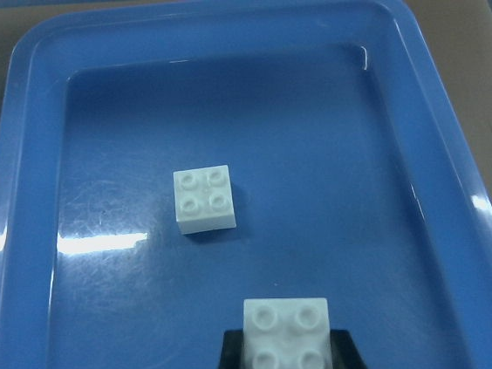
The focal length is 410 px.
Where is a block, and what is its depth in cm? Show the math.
Position in the image: (286, 331)
Edge pixels: (244, 344), (330, 344)
Size in the image = 330 - 244 = 86 px
Physical size ≈ 3.1 cm
Depth = focal length × physical size / size in the image = 410 × 3.1 / 86 = 14.8 cm
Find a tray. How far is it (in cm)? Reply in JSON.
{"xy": [364, 211], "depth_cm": 24.5}
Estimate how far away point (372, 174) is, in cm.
25.5
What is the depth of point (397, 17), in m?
0.268
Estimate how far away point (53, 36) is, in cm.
27.0
